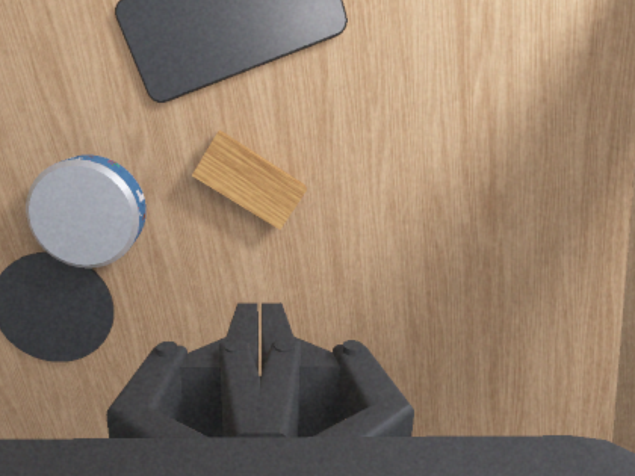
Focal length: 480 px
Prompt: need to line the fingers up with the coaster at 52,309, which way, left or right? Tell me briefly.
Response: From what I can see, left.

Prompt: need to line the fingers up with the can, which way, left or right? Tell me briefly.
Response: From what I can see, left.

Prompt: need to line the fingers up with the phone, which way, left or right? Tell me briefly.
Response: From what I can see, left.

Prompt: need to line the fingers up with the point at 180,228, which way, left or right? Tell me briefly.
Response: From what I can see, left.

